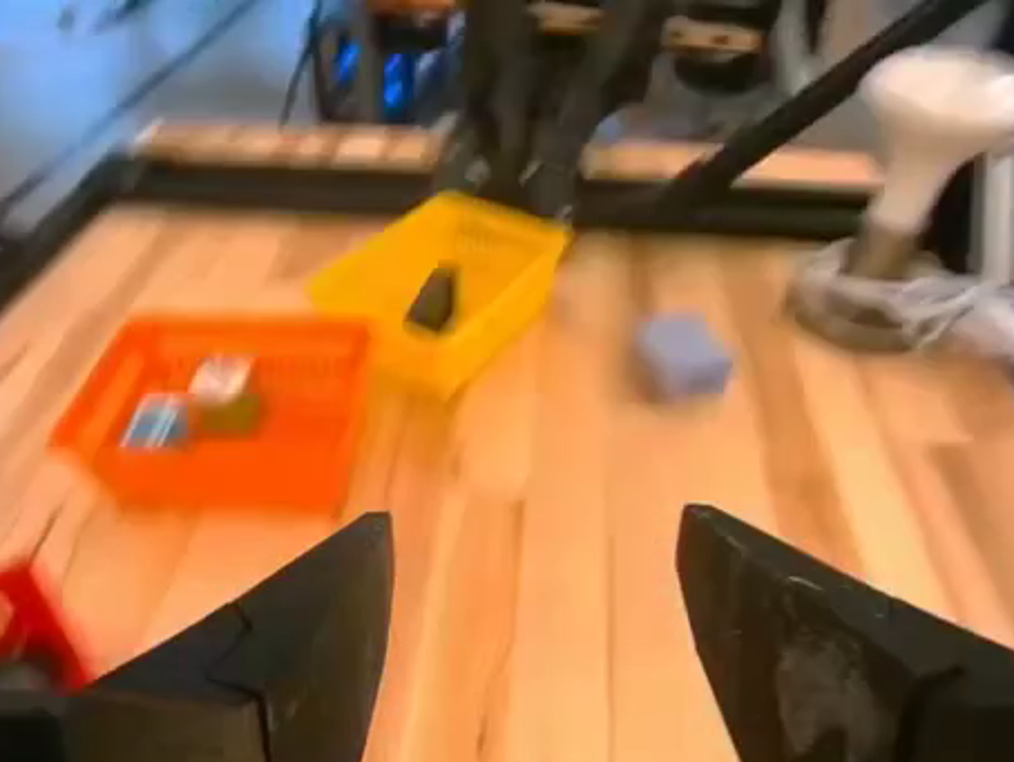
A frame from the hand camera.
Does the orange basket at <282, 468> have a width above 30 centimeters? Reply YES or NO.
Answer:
NO
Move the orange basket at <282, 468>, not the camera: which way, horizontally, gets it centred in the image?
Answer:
right
